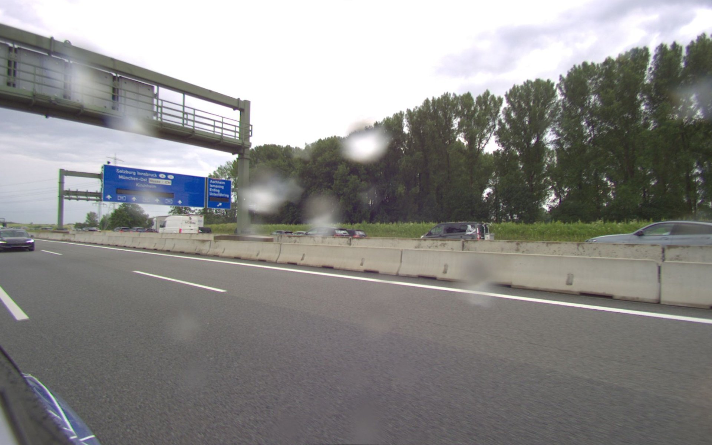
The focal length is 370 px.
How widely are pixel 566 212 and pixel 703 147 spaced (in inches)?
1303

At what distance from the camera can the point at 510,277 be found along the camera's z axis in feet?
29.2

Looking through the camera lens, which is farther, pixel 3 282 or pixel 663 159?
pixel 663 159

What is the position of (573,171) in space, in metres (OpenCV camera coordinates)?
(46.08, -9.92, 76.60)

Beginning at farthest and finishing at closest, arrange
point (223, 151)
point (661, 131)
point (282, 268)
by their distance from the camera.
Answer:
point (661, 131) > point (223, 151) > point (282, 268)

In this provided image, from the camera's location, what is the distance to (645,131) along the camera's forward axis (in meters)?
64.3

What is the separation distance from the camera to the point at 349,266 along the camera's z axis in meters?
12.4

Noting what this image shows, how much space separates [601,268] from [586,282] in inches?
16.0

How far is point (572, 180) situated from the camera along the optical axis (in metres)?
75.7

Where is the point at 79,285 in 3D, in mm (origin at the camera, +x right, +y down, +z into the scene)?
(-7036, 1618, 9612)

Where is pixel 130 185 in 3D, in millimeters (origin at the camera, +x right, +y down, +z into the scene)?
(-35649, -5685, 59921)

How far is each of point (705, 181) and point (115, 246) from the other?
91.8m

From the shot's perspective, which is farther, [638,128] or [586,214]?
[586,214]

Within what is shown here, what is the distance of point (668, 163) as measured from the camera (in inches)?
2811

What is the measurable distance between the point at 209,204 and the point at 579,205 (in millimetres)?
75106

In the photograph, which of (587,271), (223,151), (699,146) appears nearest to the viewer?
(587,271)

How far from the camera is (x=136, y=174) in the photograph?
60601 mm

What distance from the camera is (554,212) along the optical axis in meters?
77.8

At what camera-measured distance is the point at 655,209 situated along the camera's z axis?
225 ft

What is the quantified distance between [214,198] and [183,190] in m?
6.06

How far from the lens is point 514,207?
7906 cm

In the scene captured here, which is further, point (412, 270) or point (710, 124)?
point (710, 124)

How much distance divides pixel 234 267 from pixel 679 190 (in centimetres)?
8477
